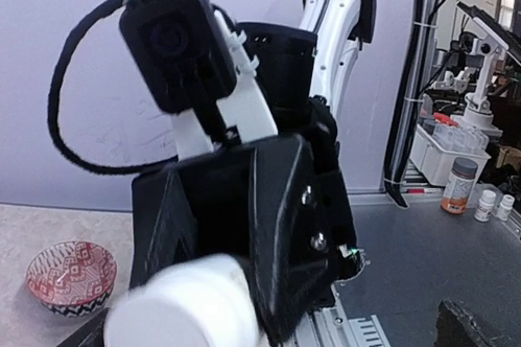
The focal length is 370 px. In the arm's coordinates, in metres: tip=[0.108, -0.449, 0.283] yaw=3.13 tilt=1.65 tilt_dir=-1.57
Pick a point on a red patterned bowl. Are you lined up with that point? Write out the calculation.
Red patterned bowl: pixel (72, 274)
Spot straight below the gripper: (281, 329)
Error right in the picture ≈ -0.254 m
Error up in the picture ≈ 0.260 m
Picture right, in the arm's axes = (cos(yaw), sin(yaw)) = (cos(3.13), sin(3.13)) = (-1.000, 0.012)
Picture up, in the arm's axes = (-sin(yaw), cos(yaw)) = (-0.012, -1.000)
Move = error right · picture right + error up · picture up = -0.254 · (-1.000, 0.012) + 0.260 · (-0.012, -1.000) = (0.251, -0.263) m
New position = tip + move = (0.108, -0.449) + (0.251, -0.263) = (0.359, -0.712) m
Distance to move = √(0.251² + (-0.263)²) = 0.364 m
Lined up (within 0.02 m)? 0.364 ≥ 0.02, so no
